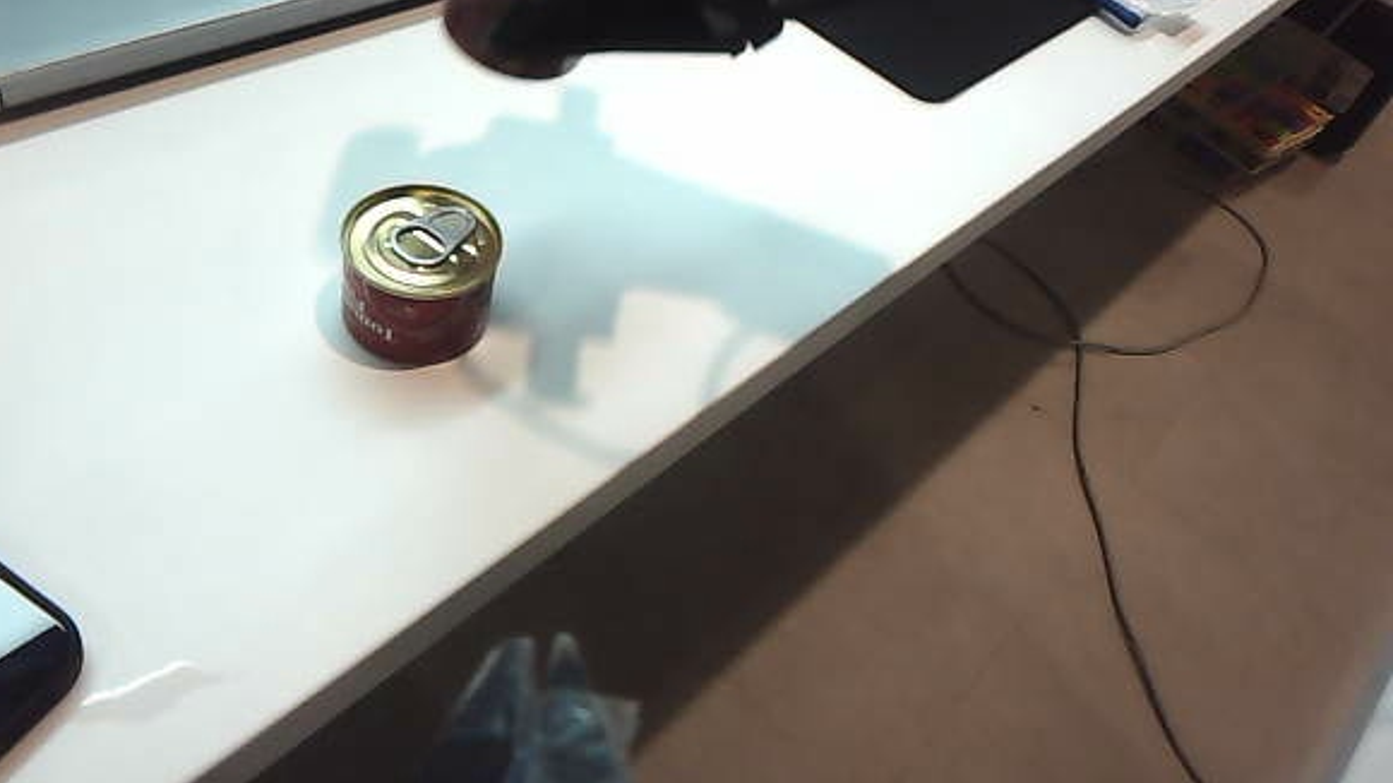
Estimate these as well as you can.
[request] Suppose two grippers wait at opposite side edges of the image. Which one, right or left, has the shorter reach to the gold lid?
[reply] left
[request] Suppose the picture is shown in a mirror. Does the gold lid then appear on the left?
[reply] no
